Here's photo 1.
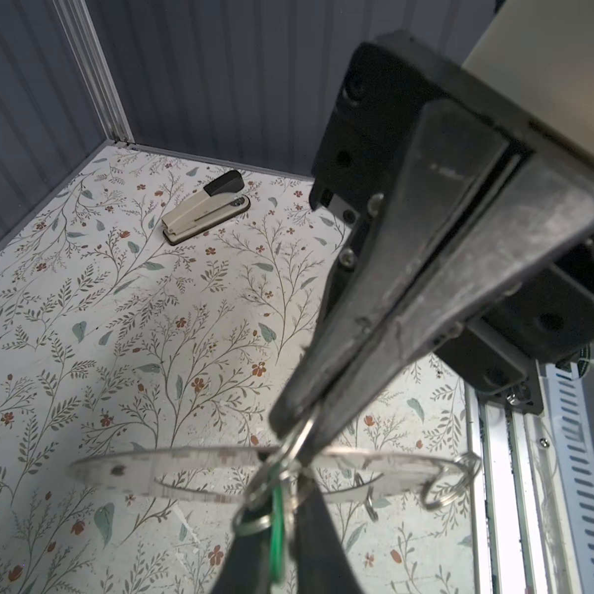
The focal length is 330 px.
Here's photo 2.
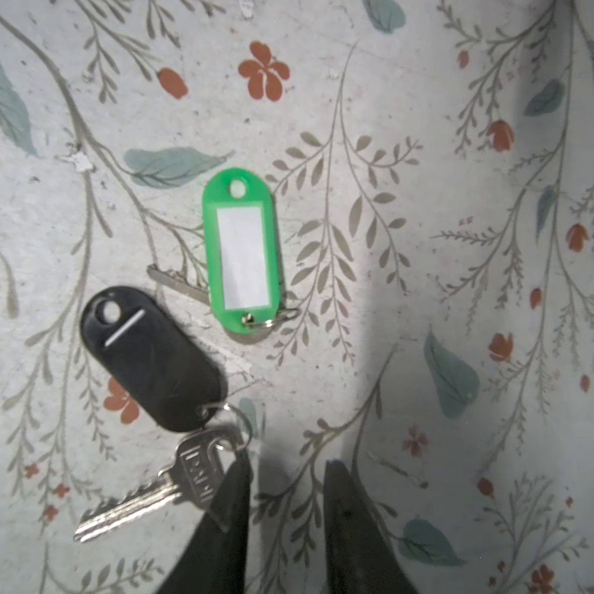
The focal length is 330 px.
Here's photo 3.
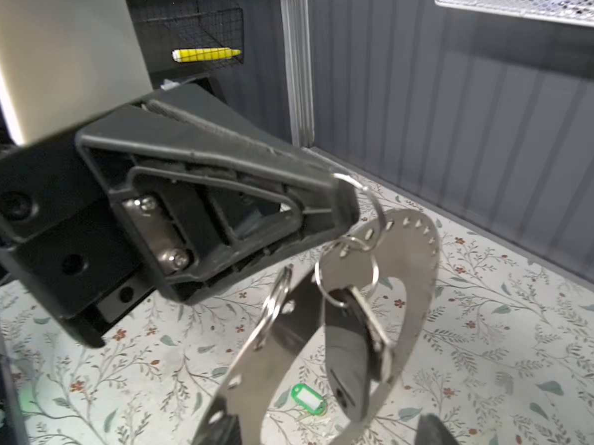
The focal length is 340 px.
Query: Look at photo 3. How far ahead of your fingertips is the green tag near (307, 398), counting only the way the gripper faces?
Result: 235 mm or so.
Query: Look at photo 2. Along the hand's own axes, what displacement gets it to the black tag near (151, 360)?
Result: 40 mm to the left, 24 mm up and 20 mm forward in the gripper frame.
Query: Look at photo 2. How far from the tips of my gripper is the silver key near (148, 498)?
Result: About 45 mm from the silver key near (148, 498).
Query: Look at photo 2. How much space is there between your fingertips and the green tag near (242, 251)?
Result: Roughly 64 mm.
